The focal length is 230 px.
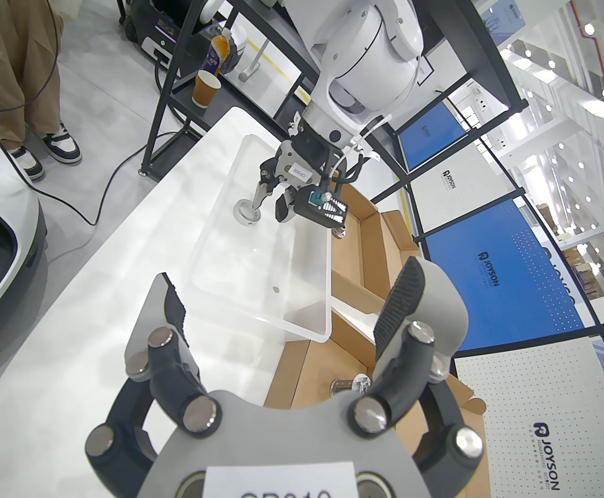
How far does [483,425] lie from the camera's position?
1.342 feet

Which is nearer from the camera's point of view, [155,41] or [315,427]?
[315,427]

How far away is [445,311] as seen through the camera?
0.077 meters

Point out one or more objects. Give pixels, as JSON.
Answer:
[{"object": "ring", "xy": [247, 211]}]

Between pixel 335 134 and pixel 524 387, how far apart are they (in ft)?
6.347

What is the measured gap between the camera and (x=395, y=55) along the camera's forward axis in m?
0.216

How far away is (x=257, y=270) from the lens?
0.371 meters

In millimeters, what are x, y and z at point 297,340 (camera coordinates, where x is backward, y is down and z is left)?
(-323, 129, -2)

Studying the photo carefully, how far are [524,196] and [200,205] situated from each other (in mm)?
2824

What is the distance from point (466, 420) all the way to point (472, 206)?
252.3 centimetres

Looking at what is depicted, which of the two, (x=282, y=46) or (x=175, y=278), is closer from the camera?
(x=175, y=278)

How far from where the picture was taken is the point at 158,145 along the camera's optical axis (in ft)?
3.818

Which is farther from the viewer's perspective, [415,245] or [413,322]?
[415,245]

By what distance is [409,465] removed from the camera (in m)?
0.047

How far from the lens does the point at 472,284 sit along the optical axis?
6.400ft

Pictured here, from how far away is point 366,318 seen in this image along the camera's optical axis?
1.692 feet

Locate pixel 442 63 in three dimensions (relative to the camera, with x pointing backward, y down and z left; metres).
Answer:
(-2.970, -2.687, -2.095)

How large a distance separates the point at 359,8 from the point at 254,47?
2.548 m
